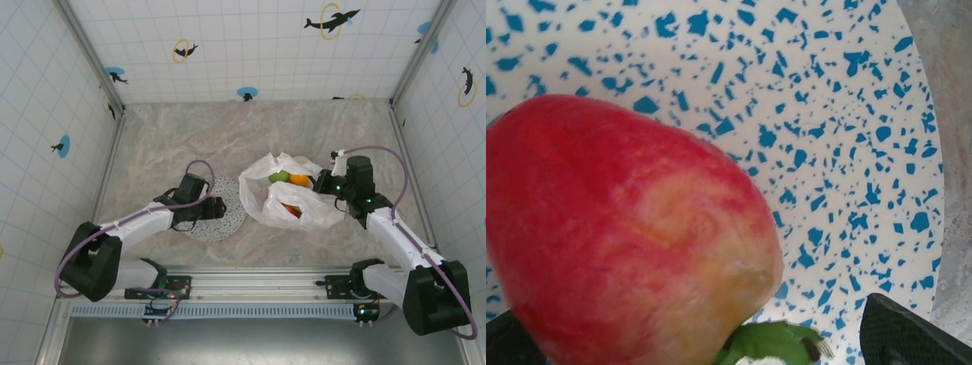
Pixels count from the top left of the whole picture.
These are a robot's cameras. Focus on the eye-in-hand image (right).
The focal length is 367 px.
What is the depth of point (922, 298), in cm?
14.4
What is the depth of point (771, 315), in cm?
12.8
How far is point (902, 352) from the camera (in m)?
0.08
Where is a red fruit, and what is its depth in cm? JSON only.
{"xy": [618, 244], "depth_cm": 6.8}
